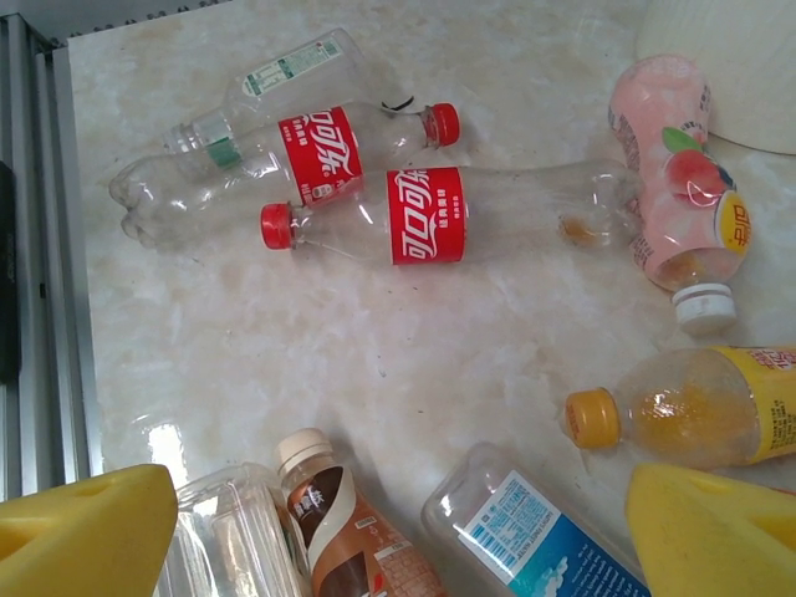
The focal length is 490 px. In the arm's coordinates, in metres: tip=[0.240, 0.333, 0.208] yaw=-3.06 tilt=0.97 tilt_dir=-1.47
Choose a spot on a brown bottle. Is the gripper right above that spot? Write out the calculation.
Brown bottle: at (340, 536)
Spot straight below the gripper: (409, 543)
Gap right in the picture ≈ -0.032 m
Gap up in the picture ≈ 0.003 m
Picture right, in the arm's axes = (cos(yaw), sin(yaw)) = (cos(-3.06), sin(-3.06)) = (-0.997, -0.082)
Picture up, in the arm's axes = (-sin(yaw), cos(yaw)) = (0.082, -0.997)
Move = gap right × picture right + gap up × picture up = -0.032 × (-0.997, -0.082) + 0.003 × (0.082, -0.997) = (0.032, 0.000) m
Goal = tip + move = (0.240, 0.333) + (0.032, 0.000) = (0.272, 0.333) m
Distance to move = √(0.032² + 0.000²) = 0.032 m
Lined up (within 0.02 m)? 0.032 ≥ 0.02, so no
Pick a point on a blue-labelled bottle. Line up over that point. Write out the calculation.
Blue-labelled bottle: at (534, 535)
Spot straight below the gripper: (409, 543)
Gap right in the picture ≈ 0.054 m
Gap up in the picture ≈ 0.002 m
Picture right, in the arm's axes = (cos(yaw), sin(yaw)) = (cos(-3.06), sin(-3.06)) = (-0.997, -0.082)
Picture up, in the arm's axes = (-sin(yaw), cos(yaw)) = (0.082, -0.997)
Move = gap right × picture right + gap up × picture up = 0.054 × (-0.997, -0.082) + 0.002 × (0.082, -0.997) = (-0.054, -0.006) m
Goal = tip + move = (0.240, 0.333) + (-0.054, -0.006) = (0.186, 0.327) m
Distance to move = √((-0.054)² + (-0.006)²) = 0.054 m
Already lined up (within 0.02 m)? 0.054 ≥ 0.02, so no
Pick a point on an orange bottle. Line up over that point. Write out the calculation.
Orange bottle: at (684, 417)
Spot straight below the gripper: (409, 543)
Gap right in the picture ≈ 0.140 m
Gap up in the picture ≈ 0.055 m
Picture right, in the arm's axes = (cos(yaw), sin(yaw)) = (cos(-3.06), sin(-3.06)) = (-0.997, -0.082)
Picture up, in the arm's axes = (-sin(yaw), cos(yaw)) = (0.082, -0.997)
Move = gap right × picture right + gap up × picture up = 0.140 × (-0.997, -0.082) + 0.055 × (0.082, -0.997) = (-0.135, -0.066) m
Goal = tip + move = (0.240, 0.333) + (-0.135, -0.066) = (0.105, 0.267) m
Distance to move = √((-0.135)² + (-0.066)²) = 0.150 m
Already lined up (within 0.02 m)? 0.150 ≥ 0.02, so no
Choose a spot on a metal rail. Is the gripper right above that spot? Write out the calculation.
Metal rail: at (32, 249)
Spot straight below the gripper: (409, 543)
Gap right in the picture ≈ -0.282 m
Gap up in the picture ≈ 0.205 m
Picture right, in the arm's axes = (cos(yaw), sin(yaw)) = (cos(-3.06), sin(-3.06)) = (-0.997, -0.082)
Picture up, in the arm's axes = (-sin(yaw), cos(yaw)) = (0.082, -0.997)
Move = gap right × picture right + gap up × picture up = -0.282 × (-0.997, -0.082) + 0.205 × (0.082, -0.997) = (0.298, -0.181) m
Goal = tip + move = (0.240, 0.333) + (0.298, -0.181) = (0.538, 0.152) m
Distance to move = √(0.298² + (-0.181)²) = 0.349 m
Lined up (within 0.02 m)? 0.349 ≥ 0.02, so no
